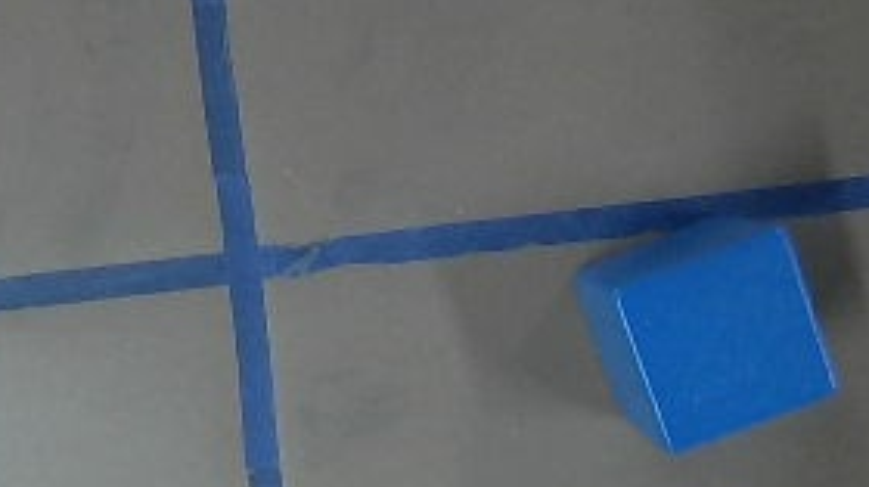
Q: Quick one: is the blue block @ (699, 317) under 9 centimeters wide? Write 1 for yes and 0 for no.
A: 1
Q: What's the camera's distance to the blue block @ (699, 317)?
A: approximately 383 millimeters
